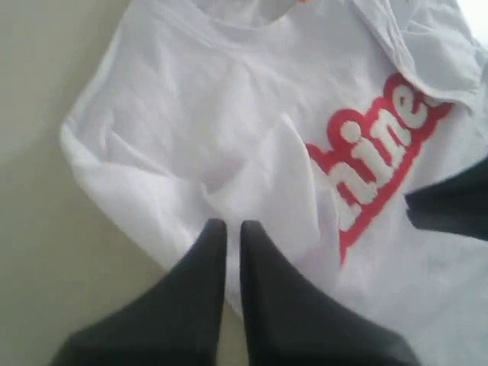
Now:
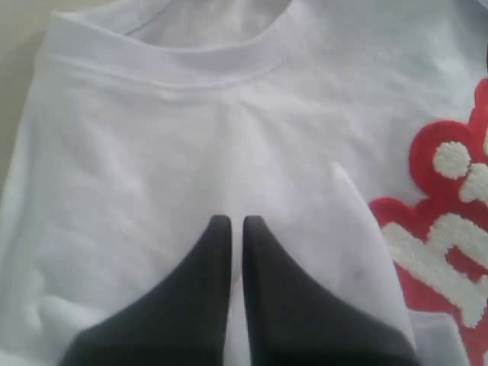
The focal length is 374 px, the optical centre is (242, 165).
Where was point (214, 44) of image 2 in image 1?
[234, 24]
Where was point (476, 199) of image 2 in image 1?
[360, 158]
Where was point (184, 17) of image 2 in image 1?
[221, 3]
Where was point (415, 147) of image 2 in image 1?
[333, 119]
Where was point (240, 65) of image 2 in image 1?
[246, 41]
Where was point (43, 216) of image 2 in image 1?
[121, 84]
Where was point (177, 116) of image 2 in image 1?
[205, 56]
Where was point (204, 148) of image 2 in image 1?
[216, 80]
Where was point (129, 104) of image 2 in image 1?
[181, 40]
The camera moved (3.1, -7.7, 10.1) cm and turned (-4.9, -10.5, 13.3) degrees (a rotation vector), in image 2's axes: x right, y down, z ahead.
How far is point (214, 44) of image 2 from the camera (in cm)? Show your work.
Match in image 1: (234, 24)
Lens distortion: small
With the camera's turn undone = (234, 24) rotated by (4.9, 10.5, -13.3) degrees = (266, -17)
Disparity in y = -17 - 44 = -61 px
Pixels from centre = -17 - 165 = -182 px
Depth = (focal length × move down - pixels from centre × move ahead) / disparity = (374 × (-7.7) - (-182) × 10.1) / (-61) = (-2879.8 - (-1838.2)) / (-61) = -1041.6 / (-61) = 17.1 cm
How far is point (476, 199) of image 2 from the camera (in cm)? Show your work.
Match in image 1: (360, 158)
Lens distortion: small
With the camera's turn undone = (360, 158) rotated by (4.9, 10.5, -13.3) degrees = (433, 86)
Disparity in y = 86 - 199 = -113 px
Pixels from centre = 86 - 165 = -79 px
Depth = (focal length × move down - pixels from centre × move ahead) / disparity = (374 × (-7.7) - (-79) × 10.1) / (-113) = (-2879.8 - (-797.9)) / (-113) = -2081.9 / (-113) = 18.4 cm
